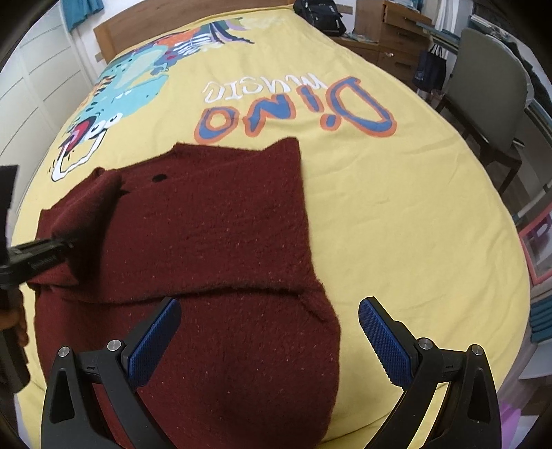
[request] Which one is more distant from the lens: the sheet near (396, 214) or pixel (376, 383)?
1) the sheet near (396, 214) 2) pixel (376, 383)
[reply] 1
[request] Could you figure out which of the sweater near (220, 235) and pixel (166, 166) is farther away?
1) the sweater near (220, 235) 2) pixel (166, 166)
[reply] 2
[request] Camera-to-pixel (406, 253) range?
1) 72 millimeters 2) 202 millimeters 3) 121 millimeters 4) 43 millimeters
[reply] 2
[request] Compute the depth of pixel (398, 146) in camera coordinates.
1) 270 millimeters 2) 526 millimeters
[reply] 1
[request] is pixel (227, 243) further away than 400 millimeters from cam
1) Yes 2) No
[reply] 2
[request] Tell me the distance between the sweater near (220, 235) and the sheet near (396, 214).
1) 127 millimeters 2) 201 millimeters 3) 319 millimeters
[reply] 2
